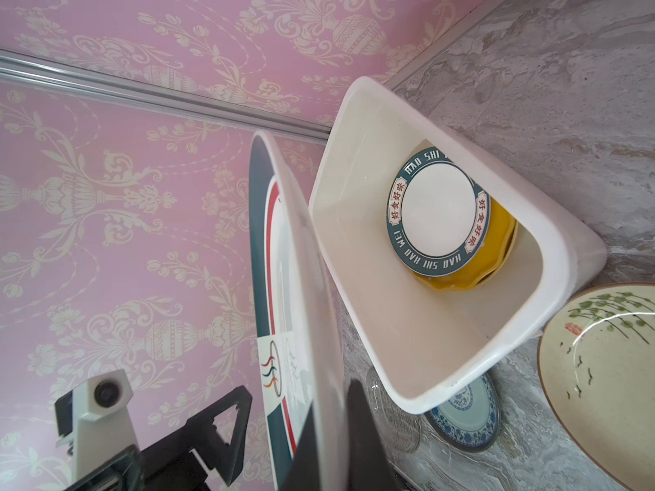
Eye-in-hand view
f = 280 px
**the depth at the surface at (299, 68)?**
Approximately 540 mm.

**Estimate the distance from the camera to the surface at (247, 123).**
692 mm, roughly.

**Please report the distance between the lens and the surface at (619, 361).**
It's 263 mm away.

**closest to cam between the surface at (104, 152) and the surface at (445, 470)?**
That's the surface at (445, 470).

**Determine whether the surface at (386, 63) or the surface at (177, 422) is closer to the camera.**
Looks like the surface at (386, 63).

